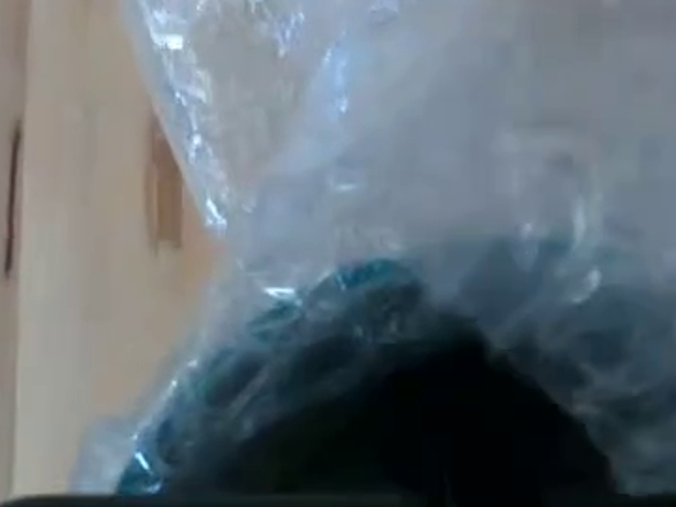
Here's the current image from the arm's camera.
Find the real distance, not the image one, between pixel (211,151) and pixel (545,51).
~8.6 cm.
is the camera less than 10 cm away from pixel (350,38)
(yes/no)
No.
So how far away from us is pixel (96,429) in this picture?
~16.2 cm.
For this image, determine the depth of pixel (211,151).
~15.9 cm.
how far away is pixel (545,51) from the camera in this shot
~14.4 cm.
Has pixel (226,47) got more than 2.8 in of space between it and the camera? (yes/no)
Yes.
